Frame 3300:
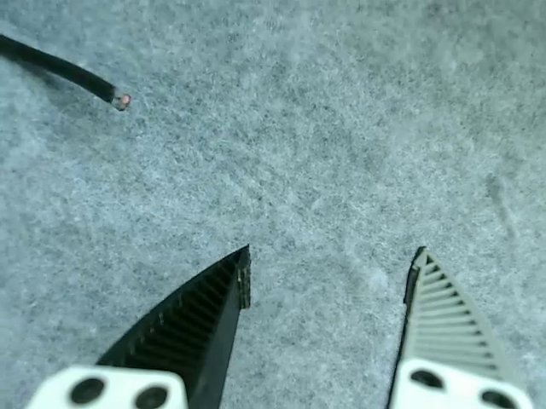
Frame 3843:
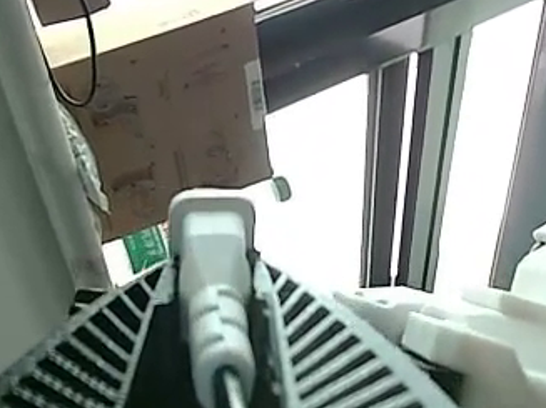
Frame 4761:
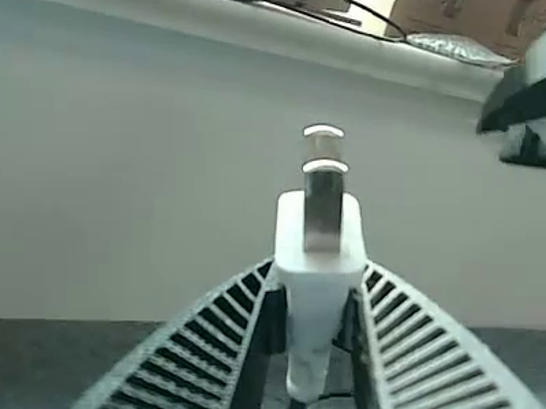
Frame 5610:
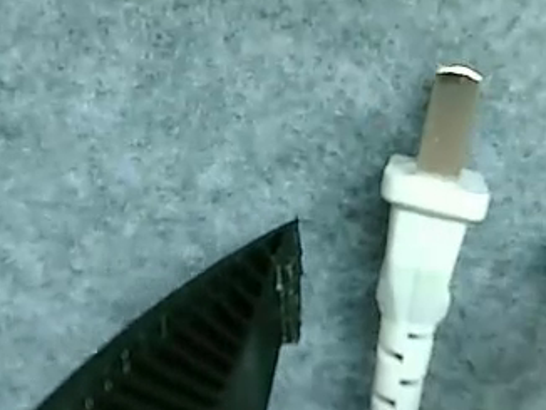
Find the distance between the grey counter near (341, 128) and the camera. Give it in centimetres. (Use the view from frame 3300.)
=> That's 14.9 cm.
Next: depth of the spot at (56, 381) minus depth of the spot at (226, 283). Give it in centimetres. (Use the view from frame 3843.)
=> Estimated -2.4 cm.
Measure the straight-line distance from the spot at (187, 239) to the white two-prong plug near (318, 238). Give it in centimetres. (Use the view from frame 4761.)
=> About 39.1 cm apart.
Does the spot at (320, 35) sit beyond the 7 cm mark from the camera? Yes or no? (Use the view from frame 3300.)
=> Yes
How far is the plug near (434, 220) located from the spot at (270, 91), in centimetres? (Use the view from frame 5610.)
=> Estimated: 3.5 cm.
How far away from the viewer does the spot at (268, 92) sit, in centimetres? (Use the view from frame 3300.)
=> Somewhere near 14.2 cm.
